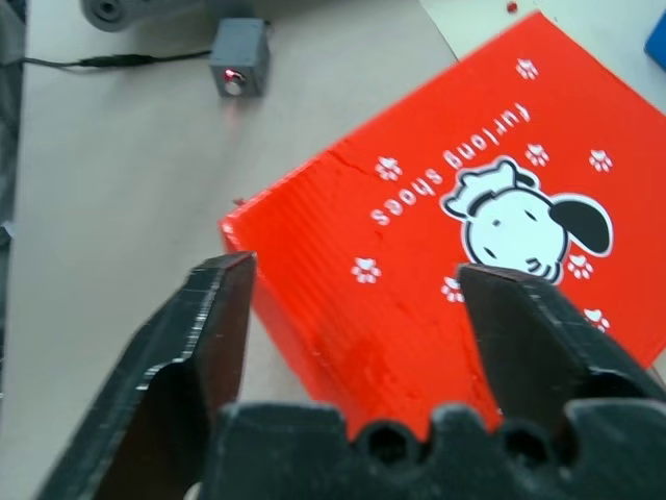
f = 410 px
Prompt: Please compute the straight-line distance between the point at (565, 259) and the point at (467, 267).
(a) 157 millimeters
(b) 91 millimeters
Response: (b)

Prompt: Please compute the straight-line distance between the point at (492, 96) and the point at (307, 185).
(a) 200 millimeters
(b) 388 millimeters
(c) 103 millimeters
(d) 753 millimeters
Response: (c)

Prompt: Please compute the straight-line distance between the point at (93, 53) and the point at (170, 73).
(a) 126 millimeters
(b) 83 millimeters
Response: (b)

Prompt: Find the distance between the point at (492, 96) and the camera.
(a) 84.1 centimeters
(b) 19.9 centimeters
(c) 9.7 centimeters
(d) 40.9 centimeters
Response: (b)

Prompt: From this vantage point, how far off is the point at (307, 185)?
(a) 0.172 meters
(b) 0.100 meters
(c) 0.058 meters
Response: (a)

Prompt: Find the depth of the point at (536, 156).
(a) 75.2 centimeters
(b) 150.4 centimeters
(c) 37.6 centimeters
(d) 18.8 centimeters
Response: (d)

